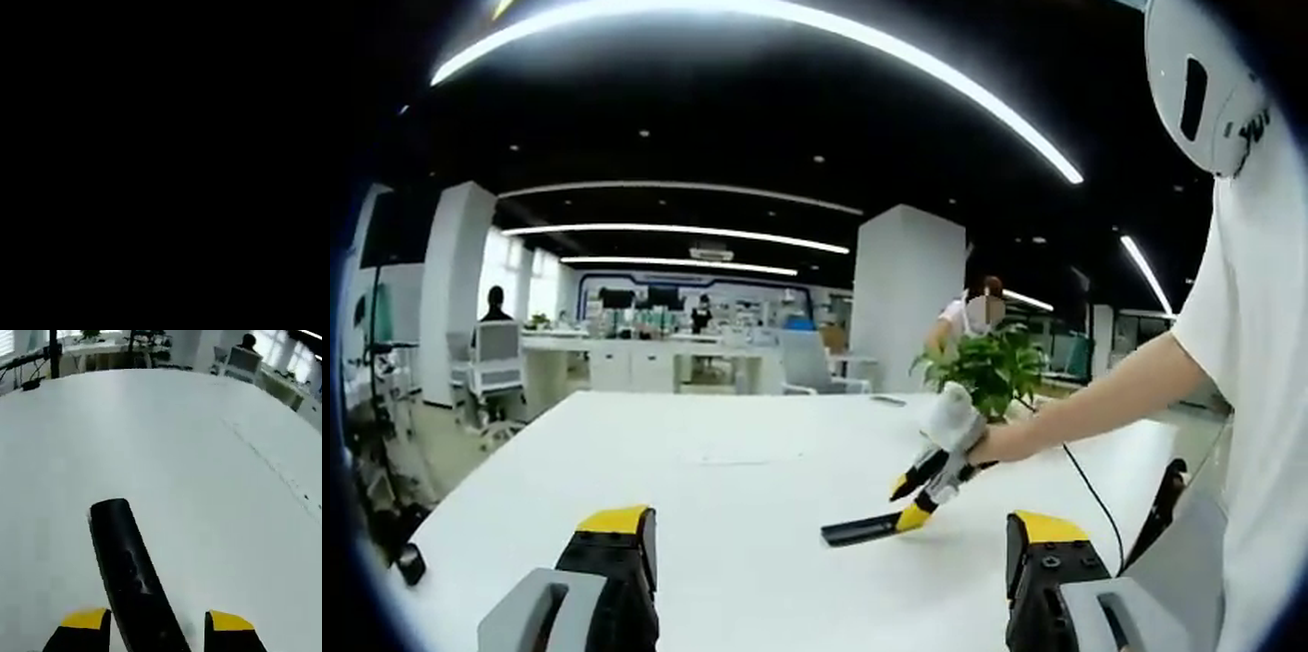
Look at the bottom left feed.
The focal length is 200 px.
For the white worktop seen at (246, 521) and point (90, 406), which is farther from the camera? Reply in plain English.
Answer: My answer is point (90, 406).
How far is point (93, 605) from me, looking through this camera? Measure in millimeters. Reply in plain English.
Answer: The depth is 128 millimetres.
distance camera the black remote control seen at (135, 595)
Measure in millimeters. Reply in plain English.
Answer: Maybe 122 millimetres.
